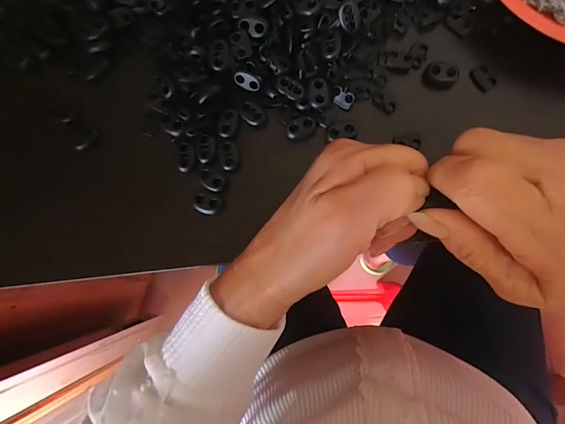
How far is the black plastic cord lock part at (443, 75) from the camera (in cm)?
24.2
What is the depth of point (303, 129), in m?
0.242
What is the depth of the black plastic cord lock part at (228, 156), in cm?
24.6
